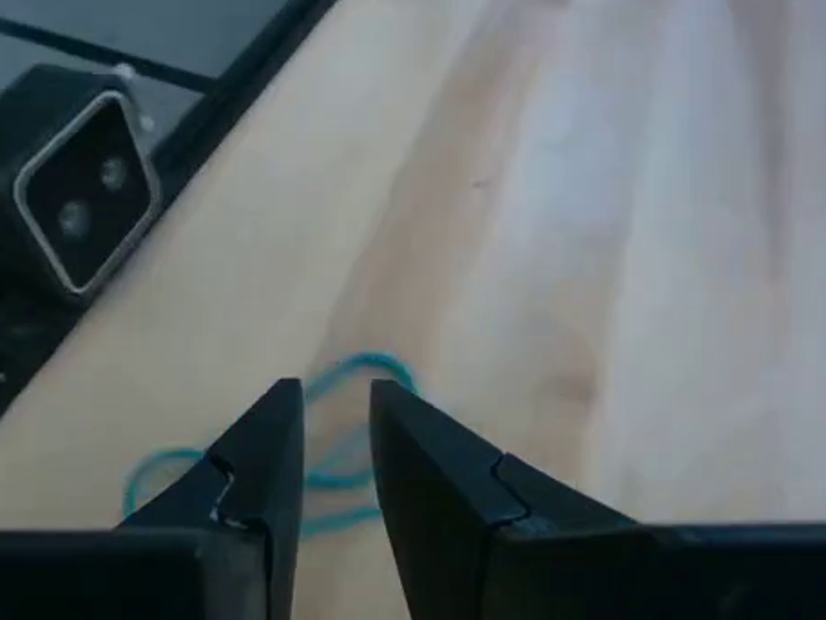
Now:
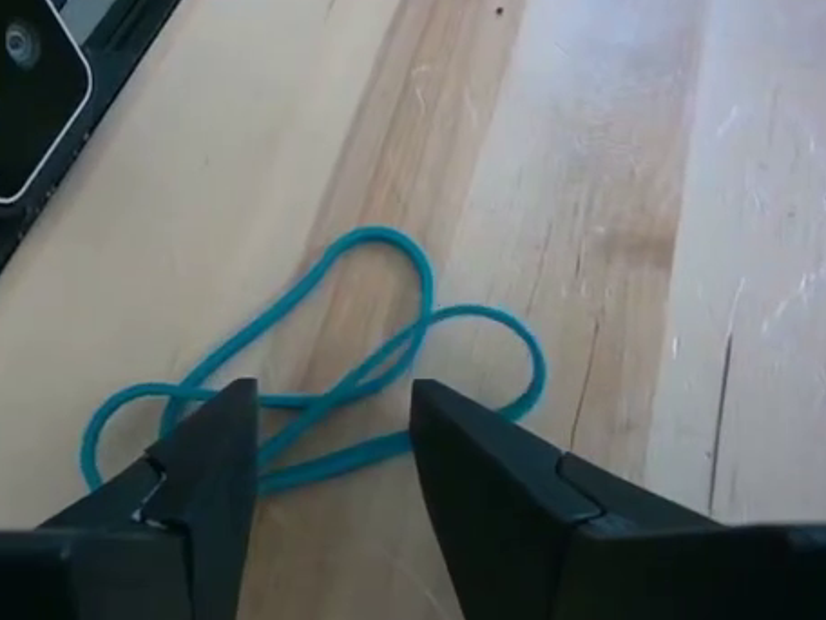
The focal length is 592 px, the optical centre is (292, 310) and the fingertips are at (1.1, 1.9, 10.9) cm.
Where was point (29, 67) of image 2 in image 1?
[114, 191]
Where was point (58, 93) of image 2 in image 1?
[129, 209]
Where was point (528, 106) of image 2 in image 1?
[497, 264]
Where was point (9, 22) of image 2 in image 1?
[107, 158]
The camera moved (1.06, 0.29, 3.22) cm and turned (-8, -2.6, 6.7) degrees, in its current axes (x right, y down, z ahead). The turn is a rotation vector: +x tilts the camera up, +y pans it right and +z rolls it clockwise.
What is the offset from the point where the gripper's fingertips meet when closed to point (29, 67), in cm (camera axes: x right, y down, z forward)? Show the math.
Match in image 1: (114, 191)
Lens distortion: small
Corrected for the turn = (114, 191) rotated by (8, 2.6, -6.7) degrees = (119, 125)
Shift in x = 119 - 29 = 90 px
Pixels from centre = 119 - 292 = -173 px
Depth = (focal length · move right - pixels from centre · move ahead) / shift = (592 · 1.06 - (-173) · 3.22) / 90 = (627.52 - (-557.06)) / 90 = 1184.58 / 90 = 13.2 cm
Right of the camera = (x - centre x) · depth / focal length = (29 - 292) · 13.2 / 592 = -5.9 cm
Down from the camera = (y - centre y) · depth / focal length = (67 - 310) · 13.2 / 592 = -5.4 cm
Offset = (right, down, depth) - fingertips = (-5.9, -5.4, 13.2) - (1.1, 1.9, 10.9) = (-7.0, -7.3, 2.3) cm
If I closed now, would that point be between the fingertips? no
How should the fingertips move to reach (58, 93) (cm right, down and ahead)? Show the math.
Match in image 1: (129, 209)
Lens distortion: small
Corrected for the turn = (129, 209) rotated by (8, 2.6, -6.7) degrees = (137, 142)
Shift in x = 137 - 58 = 79 px
Pixels from centre = 137 - 292 = -155 px
Depth = (focal length · move right - pixels from centre · move ahead) / shift = (592 · 1.06 - (-155) · 3.22) / 79 = (627.52 - (-499.1)) / 79 = 1126.62 / 79 = 14.3 cm
Right of the camera = (x - centre x) · depth / focal length = (58 - 292) · 14.3 / 592 = -5.7 cm
Down from the camera = (y - centre y) · depth / focal length = (93 - 310) · 14.3 / 592 = -5.2 cm
Offset = (right, down, depth) - fingertips = (-5.7, -5.2, 14.3) - (1.1, 1.9, 10.9) = (-6.8, -7.1, 3.4) cm
If I closed now, would that point be between the fingertips? no
